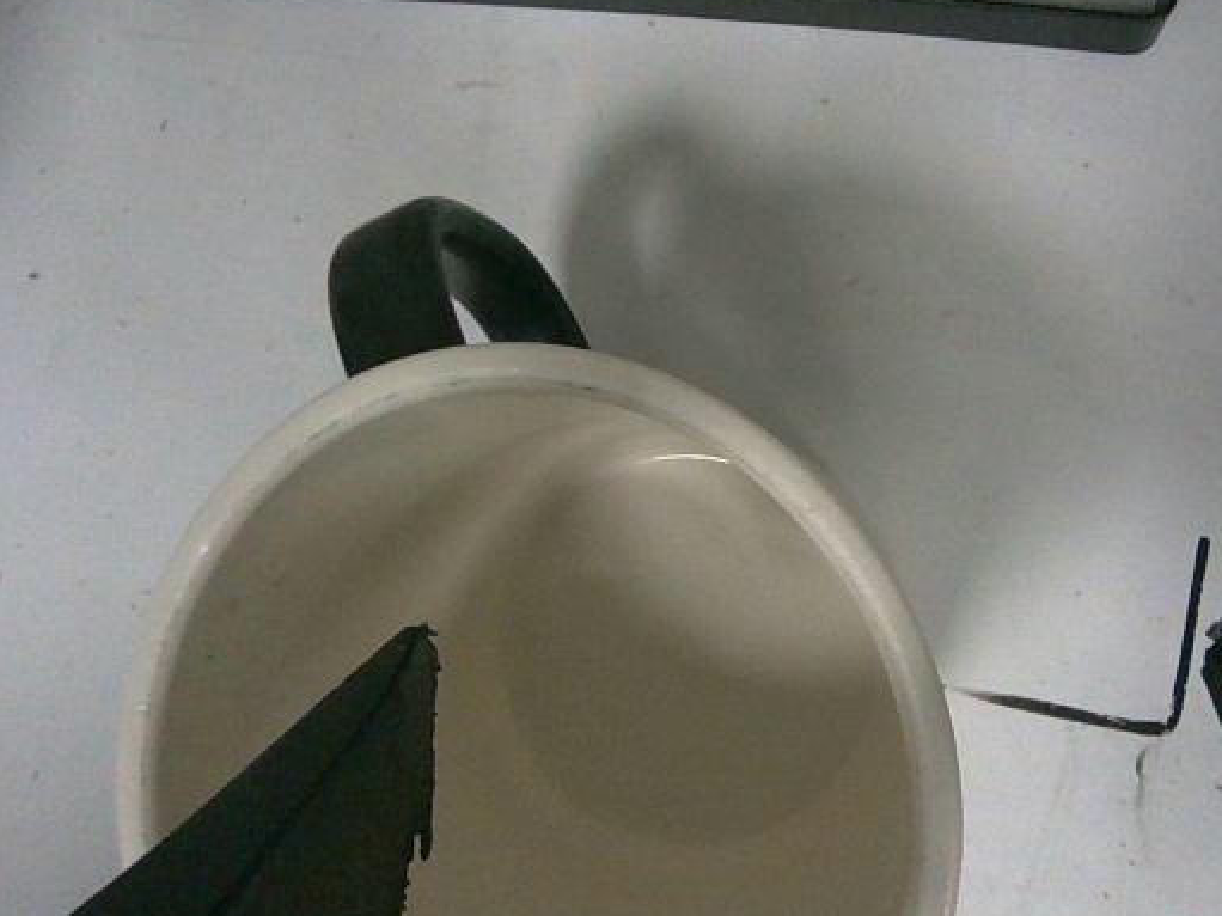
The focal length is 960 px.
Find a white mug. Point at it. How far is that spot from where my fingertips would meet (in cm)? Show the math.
Where the fingertips would meet: at (781, 632), depth ≈ 10.0 cm
White mug: at (697, 778), depth ≈ 17.9 cm
Forward = object depth − fingertip depth = 17.9 − 10.0 = 7.9 cm
Right of the fingertips ≈ -1.0 cm
Down from the fingertips ≈ 4.5 cm
Total distance = √(forward² + right² + down²) = √(7.9² + (-1.0)² + 4.5²) = 9.1 cm
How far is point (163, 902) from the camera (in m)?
0.064
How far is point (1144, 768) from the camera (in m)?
0.169
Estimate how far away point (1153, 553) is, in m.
0.172
